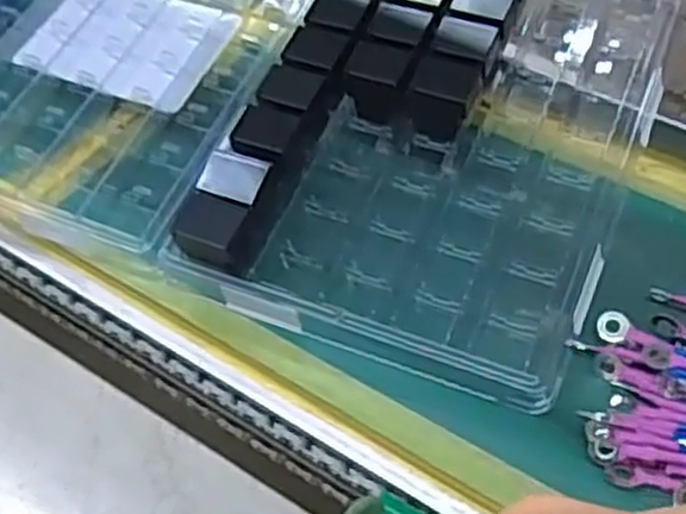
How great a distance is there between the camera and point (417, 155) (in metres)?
0.40

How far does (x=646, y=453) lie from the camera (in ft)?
1.00

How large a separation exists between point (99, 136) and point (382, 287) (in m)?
0.17

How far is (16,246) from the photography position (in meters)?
0.43

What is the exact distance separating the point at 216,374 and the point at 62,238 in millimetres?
95

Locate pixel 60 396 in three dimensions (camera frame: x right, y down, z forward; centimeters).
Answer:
(-15.4, 7.7, 50.0)

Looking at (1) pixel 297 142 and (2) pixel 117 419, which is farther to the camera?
(2) pixel 117 419

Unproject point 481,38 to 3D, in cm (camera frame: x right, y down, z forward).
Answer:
(6.3, -9.9, 39.0)

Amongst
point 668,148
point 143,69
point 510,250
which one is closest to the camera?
point 510,250

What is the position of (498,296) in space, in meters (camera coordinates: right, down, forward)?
(0.064, 0.016, 0.354)

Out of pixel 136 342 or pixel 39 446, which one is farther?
pixel 39 446

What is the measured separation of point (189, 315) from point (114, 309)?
3.8cm

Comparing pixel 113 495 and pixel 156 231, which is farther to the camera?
pixel 113 495

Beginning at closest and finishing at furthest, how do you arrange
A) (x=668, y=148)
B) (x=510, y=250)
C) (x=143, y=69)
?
(x=510, y=250), (x=668, y=148), (x=143, y=69)

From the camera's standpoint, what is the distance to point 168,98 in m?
0.43

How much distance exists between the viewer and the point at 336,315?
34.8 cm

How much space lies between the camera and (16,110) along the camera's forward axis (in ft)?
1.45

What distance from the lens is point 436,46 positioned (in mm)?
390

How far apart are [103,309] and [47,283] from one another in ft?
0.12

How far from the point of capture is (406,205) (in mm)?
384

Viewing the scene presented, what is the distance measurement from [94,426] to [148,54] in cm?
19.9

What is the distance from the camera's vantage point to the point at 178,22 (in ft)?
1.52

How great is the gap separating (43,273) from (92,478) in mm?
119
